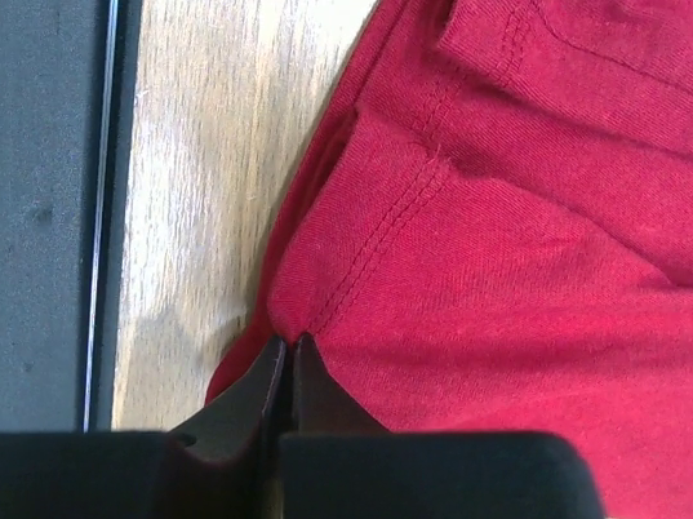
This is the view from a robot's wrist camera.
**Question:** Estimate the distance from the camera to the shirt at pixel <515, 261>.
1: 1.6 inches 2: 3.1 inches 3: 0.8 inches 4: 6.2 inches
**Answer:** 4: 6.2 inches

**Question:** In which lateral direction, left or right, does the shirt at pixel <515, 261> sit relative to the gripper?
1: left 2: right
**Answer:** 2: right

